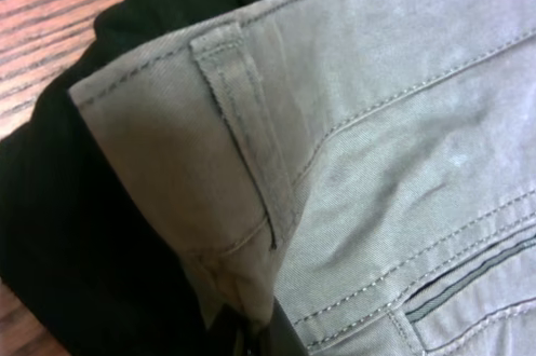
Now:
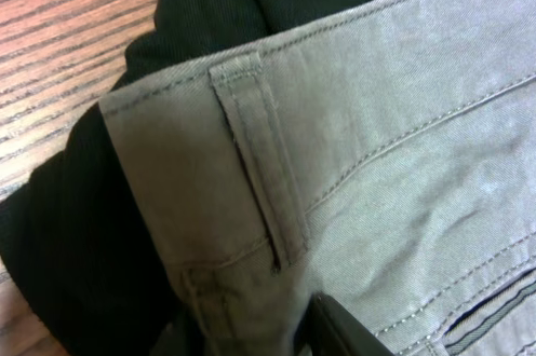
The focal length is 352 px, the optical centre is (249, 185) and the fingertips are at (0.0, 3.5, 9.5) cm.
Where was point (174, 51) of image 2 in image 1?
[143, 22]
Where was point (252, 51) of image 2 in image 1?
[231, 21]
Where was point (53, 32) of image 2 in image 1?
[18, 3]
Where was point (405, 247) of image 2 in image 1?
[371, 219]
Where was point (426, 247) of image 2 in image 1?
[393, 219]
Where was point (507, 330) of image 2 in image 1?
[469, 299]
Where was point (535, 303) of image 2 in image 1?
[499, 274]
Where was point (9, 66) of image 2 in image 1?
out of view
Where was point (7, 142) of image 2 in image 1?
out of view
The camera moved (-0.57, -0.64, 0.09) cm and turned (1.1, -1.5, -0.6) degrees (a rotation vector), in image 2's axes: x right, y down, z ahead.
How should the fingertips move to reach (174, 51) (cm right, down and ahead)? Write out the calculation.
In image 1: (143, 22)
Lens distortion: small
Corrected for the turn = (143, 22) rotated by (-1.1, 1.5, 0.6) degrees = (155, 30)
Shift in y = 30 − 51 = -21 px
Pixels from centre = 30 − 185 = -155 px
Depth = (focal length × move down − pixels from centre × move ahead) / shift = (352 × (-0.64) − (-155) × 0.09) / (-21) = (-225.28 − (-13.95)) / (-21) = -211.33 / (-21) = 10.1 cm
Right of the camera = (x − centre x) × depth / focal length = (174 − 249) × 10.1 / 352 = -2.2 cm
Down from the camera = (y − centre y) × depth / focal length = (51 − 185) × 10.1 / 352 = -3.8 cm
From the fingertips = (right, down, depth) − fingertips = (-2.2, -3.8, 10.1) − (0.0, 3.5, 9.5) = (-2.2, -7.3, 0.6) cm
Would closing now pinch that exact spot? no
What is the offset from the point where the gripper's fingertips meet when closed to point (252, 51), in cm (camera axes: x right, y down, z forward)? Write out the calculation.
In image 1: (231, 21)
Lens distortion: small
Corrected for the turn = (231, 21) rotated by (-1.1, 1.5, 0.6) degrees = (242, 29)
Shift in y = 29 − 51 = -22 px
Pixels from centre = 29 − 185 = -156 px
Depth = (focal length × move down − pixels from centre × move ahead) / shift = (352 × (-0.64) − (-156) × 0.09) / (-22) = (-225.28 − (-14.04)) / (-22) = -211.24 / (-22) = 9.6 cm
Right of the camera = (x − centre x) × depth / focal length = (252 − 249) × 9.6 / 352 = 0.1 cm
Down from the camera = (y − centre y) × depth / focal length = (51 − 185) × 9.6 / 352 = -3.7 cm
From the fingertips = (right, down, depth) − fingertips = (0.1, -3.7, 9.6) − (0.0, 3.5, 9.5) = (0.1, -7.2, 0.1) cm
Would closing now pinch that exact spot? no
